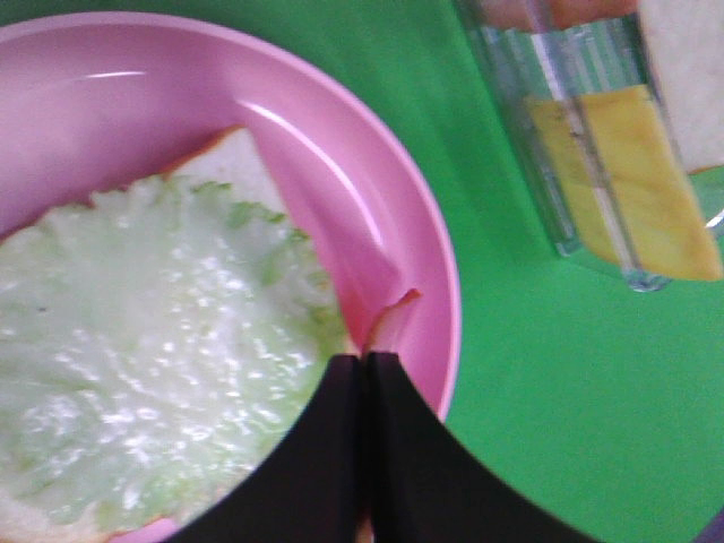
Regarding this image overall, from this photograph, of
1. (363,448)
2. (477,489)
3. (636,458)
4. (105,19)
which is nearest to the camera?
(477,489)

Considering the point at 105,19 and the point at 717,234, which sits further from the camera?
the point at 717,234

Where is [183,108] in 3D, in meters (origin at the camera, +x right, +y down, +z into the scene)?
(-0.060, -0.047, 0.192)

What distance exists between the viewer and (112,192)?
169mm

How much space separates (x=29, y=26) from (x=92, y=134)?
38mm

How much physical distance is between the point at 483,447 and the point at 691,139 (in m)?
0.20

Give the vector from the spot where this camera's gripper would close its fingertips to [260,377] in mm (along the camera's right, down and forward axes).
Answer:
(-34, 13, 71)

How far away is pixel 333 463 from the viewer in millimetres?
77

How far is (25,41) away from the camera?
0.15 m

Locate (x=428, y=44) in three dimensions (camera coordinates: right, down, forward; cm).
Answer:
(2.9, -8.7, 24.2)

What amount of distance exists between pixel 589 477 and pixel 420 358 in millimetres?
158

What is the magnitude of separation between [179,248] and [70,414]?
0.192ft

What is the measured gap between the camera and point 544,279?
28.6 centimetres

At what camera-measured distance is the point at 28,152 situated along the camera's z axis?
175mm

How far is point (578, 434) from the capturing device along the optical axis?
30.9 cm

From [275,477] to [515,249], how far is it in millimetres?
222

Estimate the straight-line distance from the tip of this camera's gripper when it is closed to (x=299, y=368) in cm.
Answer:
7.9

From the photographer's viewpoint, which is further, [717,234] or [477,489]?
[717,234]

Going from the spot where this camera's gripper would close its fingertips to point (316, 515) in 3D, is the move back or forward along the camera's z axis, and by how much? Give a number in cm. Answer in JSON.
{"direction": "back", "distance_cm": 5.7}

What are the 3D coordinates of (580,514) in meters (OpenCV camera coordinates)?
(0.124, 0.151, 0.318)

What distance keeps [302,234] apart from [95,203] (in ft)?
0.22

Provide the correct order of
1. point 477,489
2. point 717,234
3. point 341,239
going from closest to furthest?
point 477,489
point 341,239
point 717,234

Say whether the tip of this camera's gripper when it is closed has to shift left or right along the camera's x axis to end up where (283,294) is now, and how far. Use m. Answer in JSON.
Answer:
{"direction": "left", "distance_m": 0.026}

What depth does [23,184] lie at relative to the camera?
6.94 inches

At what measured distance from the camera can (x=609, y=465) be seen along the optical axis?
0.32m

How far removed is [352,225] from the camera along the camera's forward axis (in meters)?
0.22

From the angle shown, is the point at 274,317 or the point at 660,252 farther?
the point at 660,252
